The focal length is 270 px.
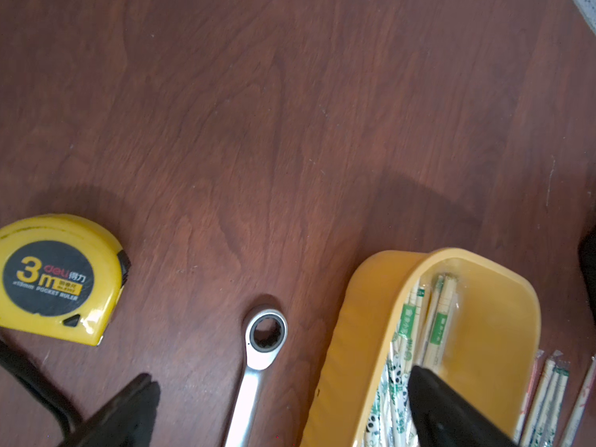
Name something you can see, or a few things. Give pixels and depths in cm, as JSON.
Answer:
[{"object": "yellow tape measure", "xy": [44, 277], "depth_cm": 11.8}]

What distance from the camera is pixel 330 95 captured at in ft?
0.661

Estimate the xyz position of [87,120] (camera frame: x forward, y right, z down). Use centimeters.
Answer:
(14.2, -11.6, -5.3)

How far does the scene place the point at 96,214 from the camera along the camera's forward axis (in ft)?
0.479

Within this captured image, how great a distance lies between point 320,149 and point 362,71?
6.9 cm

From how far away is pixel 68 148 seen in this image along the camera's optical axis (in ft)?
0.456

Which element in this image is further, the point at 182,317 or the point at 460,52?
the point at 460,52

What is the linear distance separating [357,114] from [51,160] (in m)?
0.200

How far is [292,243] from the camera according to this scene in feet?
0.648

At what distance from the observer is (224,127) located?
0.171 m

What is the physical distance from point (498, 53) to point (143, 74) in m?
0.325

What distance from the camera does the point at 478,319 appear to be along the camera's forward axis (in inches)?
10.27

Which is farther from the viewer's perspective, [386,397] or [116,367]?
[386,397]

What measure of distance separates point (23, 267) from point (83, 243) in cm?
2.5

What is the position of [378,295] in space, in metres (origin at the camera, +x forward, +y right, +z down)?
(0.180, 0.054, 0.045)

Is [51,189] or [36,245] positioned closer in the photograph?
[36,245]

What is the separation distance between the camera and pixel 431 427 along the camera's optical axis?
0.082 m

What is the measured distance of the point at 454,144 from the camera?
0.259 metres
